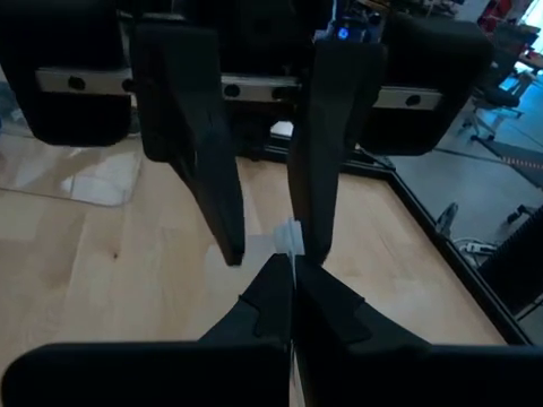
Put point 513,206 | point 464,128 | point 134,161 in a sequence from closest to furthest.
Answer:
1. point 134,161
2. point 513,206
3. point 464,128

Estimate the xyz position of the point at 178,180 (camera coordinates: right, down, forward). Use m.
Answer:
(-0.133, -0.033, 0.516)

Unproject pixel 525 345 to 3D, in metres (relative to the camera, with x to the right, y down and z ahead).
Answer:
(0.313, 0.176, 0.466)

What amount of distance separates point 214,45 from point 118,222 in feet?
1.11

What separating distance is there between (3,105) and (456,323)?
631mm

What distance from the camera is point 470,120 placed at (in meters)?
4.28

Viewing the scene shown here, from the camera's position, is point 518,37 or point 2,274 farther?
point 518,37

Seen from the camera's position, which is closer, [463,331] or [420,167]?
[463,331]

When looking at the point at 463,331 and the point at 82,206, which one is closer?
the point at 82,206

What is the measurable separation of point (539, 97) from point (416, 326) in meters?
5.66

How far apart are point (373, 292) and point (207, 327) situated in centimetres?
22.4

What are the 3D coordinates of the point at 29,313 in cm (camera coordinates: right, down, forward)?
(-20.8, 9.5, 30.5)

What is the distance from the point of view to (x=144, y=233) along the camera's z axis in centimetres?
41.9

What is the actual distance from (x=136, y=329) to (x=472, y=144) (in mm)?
4318

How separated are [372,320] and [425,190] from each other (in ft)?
9.45

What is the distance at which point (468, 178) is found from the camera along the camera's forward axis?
3.19 meters

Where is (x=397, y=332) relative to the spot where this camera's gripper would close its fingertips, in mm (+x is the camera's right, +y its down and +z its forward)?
(16, 3, -46)

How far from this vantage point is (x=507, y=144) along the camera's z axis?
4.06 m

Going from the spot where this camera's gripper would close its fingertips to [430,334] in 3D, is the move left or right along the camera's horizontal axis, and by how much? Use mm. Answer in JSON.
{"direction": "right", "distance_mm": 185}

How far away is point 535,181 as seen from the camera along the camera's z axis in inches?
141.60

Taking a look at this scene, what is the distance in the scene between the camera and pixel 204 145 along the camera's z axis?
4.77 inches

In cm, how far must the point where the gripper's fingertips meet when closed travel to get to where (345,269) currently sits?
39.6

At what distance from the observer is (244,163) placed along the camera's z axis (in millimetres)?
612

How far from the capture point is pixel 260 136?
0.602 feet

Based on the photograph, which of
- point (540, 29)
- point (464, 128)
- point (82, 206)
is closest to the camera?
point (82, 206)

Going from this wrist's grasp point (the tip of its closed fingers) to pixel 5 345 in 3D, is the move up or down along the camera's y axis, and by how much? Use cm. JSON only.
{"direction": "down", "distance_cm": 9.4}

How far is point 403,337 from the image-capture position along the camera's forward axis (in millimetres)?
61
